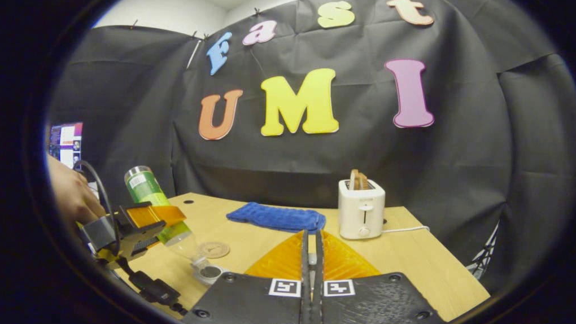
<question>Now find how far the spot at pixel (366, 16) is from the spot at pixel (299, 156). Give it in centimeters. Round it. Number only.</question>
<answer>90</answer>
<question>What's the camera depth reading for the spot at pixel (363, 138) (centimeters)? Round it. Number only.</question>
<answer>63</answer>
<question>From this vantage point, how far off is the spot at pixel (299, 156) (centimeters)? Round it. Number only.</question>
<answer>77</answer>
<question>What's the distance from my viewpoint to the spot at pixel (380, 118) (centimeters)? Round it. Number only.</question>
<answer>59</answer>
